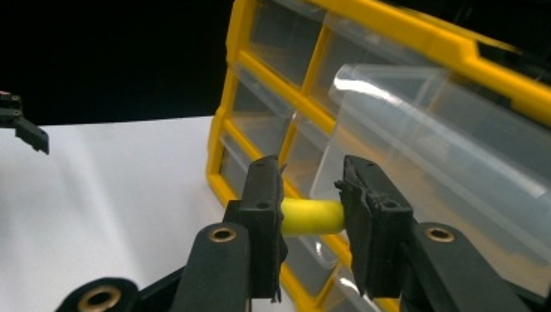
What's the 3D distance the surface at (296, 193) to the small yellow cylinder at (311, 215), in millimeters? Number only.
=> 261
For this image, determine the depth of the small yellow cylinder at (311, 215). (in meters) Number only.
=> 0.087
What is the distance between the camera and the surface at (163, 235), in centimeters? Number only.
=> 40.6
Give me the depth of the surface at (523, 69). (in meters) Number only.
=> 0.220
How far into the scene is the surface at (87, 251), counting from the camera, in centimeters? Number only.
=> 36.0
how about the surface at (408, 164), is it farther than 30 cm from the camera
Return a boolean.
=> false
